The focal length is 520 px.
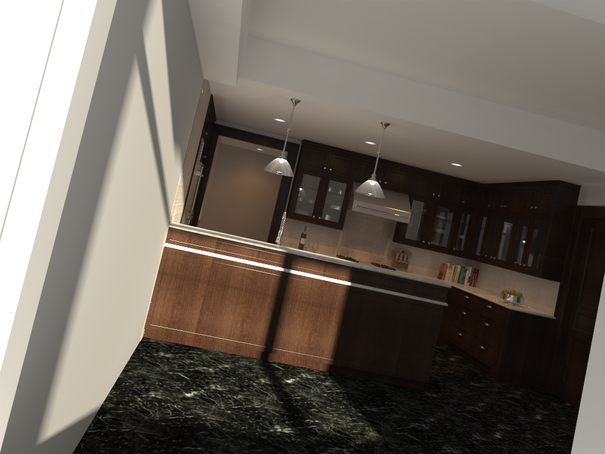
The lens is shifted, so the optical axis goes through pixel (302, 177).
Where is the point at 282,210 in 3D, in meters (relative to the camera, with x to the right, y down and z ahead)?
(-0.32, 0.52, 8.36)

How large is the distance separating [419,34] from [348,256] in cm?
510

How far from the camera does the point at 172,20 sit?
2.60 m

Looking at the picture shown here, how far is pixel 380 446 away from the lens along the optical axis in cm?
365

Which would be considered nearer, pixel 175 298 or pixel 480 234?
pixel 175 298

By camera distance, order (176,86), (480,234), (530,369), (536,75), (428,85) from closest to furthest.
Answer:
(176,86) < (536,75) < (428,85) < (530,369) < (480,234)

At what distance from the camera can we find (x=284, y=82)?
5023 mm

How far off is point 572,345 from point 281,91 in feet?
15.1

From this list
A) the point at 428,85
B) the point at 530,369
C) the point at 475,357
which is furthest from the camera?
the point at 475,357

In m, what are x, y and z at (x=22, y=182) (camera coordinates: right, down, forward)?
(-0.58, 0.01, 1.09)

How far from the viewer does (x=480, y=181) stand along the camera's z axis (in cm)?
833

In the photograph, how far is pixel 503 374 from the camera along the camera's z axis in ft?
20.9

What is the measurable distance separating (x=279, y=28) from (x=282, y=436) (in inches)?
127

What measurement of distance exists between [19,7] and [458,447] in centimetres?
417

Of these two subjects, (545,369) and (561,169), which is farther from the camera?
(545,369)

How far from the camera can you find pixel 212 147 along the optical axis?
27.1 feet

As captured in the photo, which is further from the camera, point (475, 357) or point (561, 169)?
point (475, 357)

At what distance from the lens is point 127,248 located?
2878 mm

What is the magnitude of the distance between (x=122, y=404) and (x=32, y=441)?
165 cm

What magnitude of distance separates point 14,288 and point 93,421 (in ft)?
7.92

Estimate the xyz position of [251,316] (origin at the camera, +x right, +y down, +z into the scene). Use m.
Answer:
(-0.49, 1.33, 4.99)

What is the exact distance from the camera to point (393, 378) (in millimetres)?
5236

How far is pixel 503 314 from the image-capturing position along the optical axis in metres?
6.56
